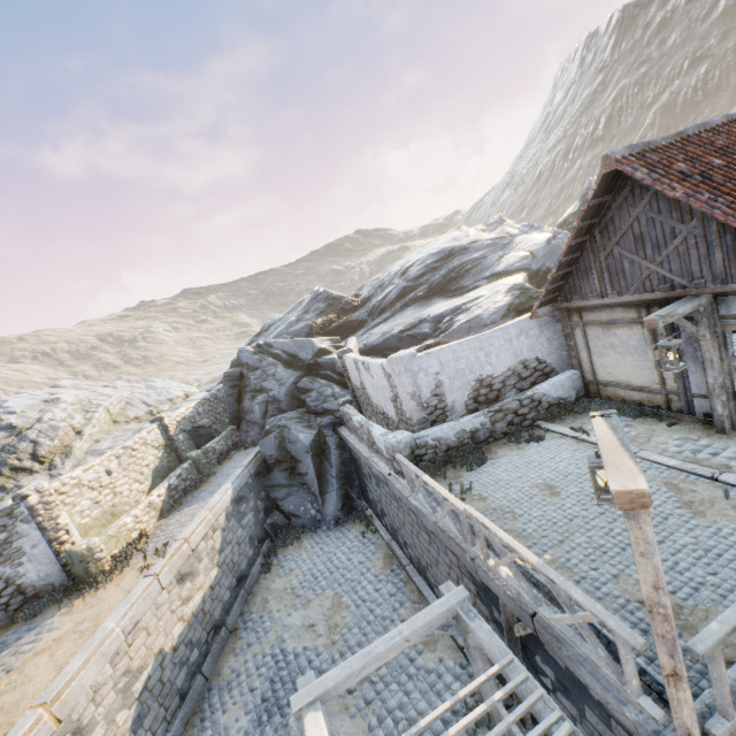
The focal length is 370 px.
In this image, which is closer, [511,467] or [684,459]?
[684,459]

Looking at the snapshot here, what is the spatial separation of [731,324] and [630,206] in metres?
2.97

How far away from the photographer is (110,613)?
29.7 feet

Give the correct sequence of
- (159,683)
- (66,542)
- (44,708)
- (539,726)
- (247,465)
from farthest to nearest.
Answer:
(247,465), (66,542), (159,683), (44,708), (539,726)

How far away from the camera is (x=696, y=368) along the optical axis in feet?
25.8

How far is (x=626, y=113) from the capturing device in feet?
253

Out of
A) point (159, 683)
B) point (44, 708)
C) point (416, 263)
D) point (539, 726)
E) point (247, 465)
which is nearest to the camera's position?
point (539, 726)

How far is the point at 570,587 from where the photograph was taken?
4320 mm

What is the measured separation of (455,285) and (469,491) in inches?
659

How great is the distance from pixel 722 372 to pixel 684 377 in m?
0.75

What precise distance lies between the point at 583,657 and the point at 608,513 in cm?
280

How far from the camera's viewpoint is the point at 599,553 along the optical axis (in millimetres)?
5957

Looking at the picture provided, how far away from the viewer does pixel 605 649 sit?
4645 millimetres

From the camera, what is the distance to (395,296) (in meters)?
24.4

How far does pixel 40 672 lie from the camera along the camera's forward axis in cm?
791

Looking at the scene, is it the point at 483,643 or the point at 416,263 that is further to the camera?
the point at 416,263

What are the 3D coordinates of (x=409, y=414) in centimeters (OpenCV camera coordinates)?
(123, 136, 1078)

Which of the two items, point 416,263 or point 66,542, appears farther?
point 416,263

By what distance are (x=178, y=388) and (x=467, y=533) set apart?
24.1m

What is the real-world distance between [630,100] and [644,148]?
10053cm

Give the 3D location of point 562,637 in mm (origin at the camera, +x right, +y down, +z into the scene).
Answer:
(2619, 3624, 4945)

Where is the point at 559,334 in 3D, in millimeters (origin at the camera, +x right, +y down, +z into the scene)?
(5703, -1010, 10961)

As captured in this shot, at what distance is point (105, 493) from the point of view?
42.1 feet
